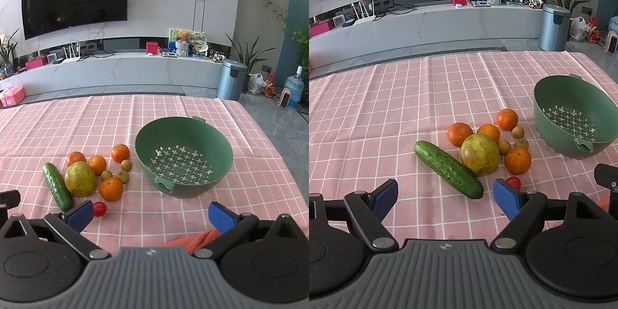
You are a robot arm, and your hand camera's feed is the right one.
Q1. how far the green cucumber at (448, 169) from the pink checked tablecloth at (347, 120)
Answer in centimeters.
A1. 30.8 centimeters.

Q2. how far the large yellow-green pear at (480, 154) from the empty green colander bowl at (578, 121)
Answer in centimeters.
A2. 28.0 centimeters.

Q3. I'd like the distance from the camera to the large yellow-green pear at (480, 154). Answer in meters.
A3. 0.308 meters.

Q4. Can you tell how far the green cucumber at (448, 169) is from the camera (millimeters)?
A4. 317 millimeters.

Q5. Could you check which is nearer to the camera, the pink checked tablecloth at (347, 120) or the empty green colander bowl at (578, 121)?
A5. The empty green colander bowl.

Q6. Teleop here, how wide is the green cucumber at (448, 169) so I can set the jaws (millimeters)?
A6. 36 millimeters.

